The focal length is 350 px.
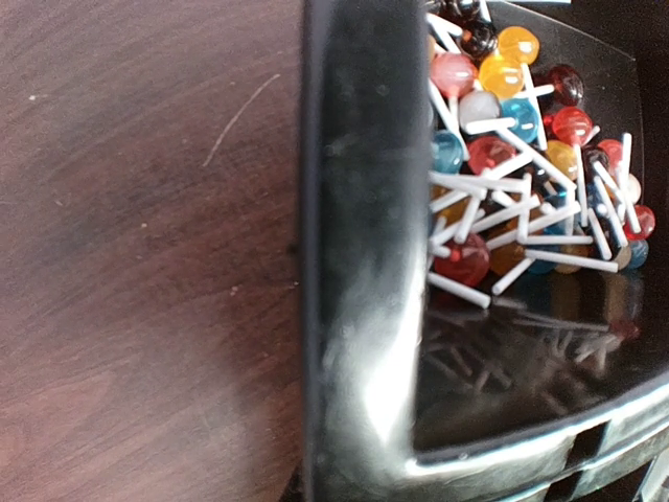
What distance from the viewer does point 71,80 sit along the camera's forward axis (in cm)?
11.5

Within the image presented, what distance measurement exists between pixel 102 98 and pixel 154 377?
131mm

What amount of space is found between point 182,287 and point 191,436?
0.077 metres

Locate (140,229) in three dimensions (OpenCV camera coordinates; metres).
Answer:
(-0.089, -0.014, 0.136)

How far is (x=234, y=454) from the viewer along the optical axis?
0.522 feet

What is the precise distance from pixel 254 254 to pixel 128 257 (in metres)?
0.058

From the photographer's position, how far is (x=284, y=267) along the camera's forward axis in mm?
158

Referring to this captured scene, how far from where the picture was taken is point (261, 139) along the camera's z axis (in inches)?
5.85

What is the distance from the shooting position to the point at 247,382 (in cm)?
15.8

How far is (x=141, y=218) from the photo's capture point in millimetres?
136

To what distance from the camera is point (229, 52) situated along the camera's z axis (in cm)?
13.8

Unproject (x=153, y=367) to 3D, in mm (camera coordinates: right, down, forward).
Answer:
(-89, 49, 143)

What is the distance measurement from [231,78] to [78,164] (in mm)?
80

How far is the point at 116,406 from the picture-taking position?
0.138 m

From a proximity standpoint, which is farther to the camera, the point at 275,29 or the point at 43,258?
the point at 275,29

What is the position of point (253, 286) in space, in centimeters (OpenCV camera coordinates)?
(-4.0, 1.1, 15.5)

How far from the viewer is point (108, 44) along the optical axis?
118 millimetres

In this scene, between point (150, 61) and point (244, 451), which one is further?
point (244, 451)

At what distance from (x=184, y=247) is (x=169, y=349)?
0.048 m

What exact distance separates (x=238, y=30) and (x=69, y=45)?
0.284 feet

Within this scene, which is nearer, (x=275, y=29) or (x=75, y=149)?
(x=75, y=149)
